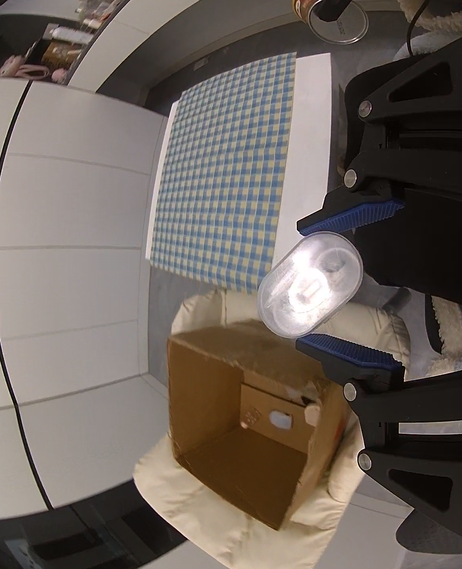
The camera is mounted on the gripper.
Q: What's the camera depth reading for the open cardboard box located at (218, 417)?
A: Measured from the camera, the open cardboard box located at (218, 417) is 52.0 centimeters away.
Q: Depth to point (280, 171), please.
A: The z-distance from the camera to point (280, 171) is 44.1 centimeters.
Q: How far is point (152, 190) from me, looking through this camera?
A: The z-distance from the camera to point (152, 190) is 145.0 centimeters.
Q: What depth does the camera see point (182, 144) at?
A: The distance from the camera to point (182, 144) is 63.2 centimeters.
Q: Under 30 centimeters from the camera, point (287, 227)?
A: No
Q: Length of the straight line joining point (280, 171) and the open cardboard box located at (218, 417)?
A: In the real scene, point (280, 171) and the open cardboard box located at (218, 417) are separated by 55.3 centimeters, point to point.
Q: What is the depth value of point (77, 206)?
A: From the viewpoint of this photo, point (77, 206) is 110.6 centimeters away.
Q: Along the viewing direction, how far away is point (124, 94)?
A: The range from the camera to point (124, 94) is 153.8 centimeters.
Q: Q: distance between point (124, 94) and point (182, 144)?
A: The 3D distance between point (124, 94) and point (182, 144) comes to 174.1 centimeters.
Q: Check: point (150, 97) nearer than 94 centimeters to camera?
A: No
